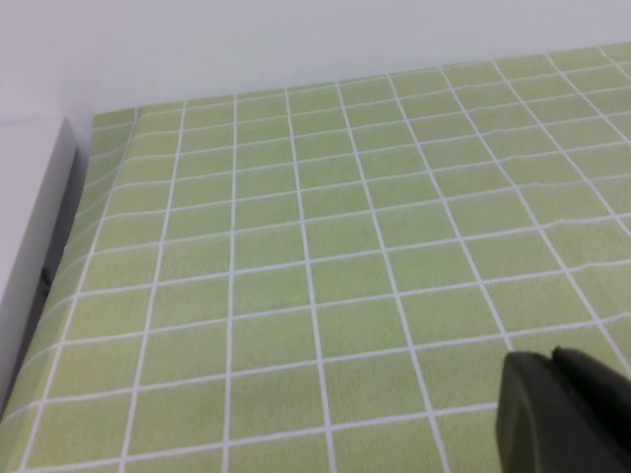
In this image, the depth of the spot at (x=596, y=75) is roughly 569 mm.
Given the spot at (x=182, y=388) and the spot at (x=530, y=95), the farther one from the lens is the spot at (x=530, y=95).
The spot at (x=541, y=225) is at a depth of 421 mm.
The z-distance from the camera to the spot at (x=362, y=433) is 312 mm.
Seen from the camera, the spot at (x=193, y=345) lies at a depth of 369 mm.
